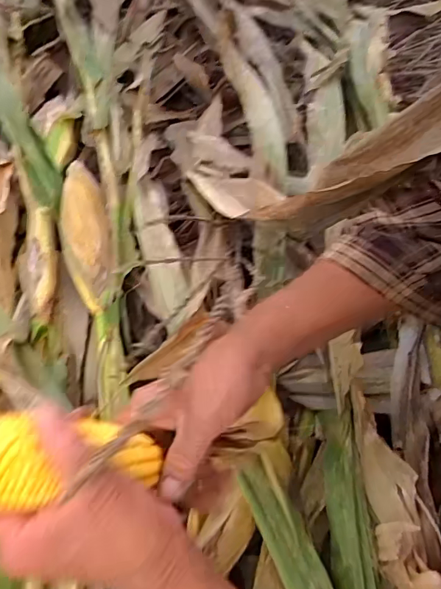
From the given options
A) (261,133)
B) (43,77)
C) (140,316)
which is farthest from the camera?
(43,77)

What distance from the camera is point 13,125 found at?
26.81 inches

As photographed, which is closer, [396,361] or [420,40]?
[396,361]

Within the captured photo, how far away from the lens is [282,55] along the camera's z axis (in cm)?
117.3

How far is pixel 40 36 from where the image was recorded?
2.974 ft

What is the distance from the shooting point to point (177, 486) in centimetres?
28.0

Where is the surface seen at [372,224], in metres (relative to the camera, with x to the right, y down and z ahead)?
(0.111, -0.051, 0.340)

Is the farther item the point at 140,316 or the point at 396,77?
the point at 396,77

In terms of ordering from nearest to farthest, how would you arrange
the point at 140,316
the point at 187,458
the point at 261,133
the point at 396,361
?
the point at 187,458 → the point at 396,361 → the point at 140,316 → the point at 261,133

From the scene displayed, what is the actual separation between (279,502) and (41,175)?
53.3 centimetres

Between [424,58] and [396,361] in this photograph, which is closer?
[396,361]

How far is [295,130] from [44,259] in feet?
1.561

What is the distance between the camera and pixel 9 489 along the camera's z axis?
0.736 feet

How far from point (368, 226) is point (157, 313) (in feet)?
1.008

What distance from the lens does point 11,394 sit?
448mm

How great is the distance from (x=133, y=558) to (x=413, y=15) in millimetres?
1424

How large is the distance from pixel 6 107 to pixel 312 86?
0.535m

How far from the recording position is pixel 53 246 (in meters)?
0.630

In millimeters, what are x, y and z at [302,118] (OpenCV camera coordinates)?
(142, -305, 812)

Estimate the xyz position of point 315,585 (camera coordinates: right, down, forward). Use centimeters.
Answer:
(7.9, 24.3, 39.0)

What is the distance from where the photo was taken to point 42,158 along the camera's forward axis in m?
0.678

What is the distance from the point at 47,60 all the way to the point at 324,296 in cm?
84.2

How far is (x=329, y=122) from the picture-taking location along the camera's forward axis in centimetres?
81.3
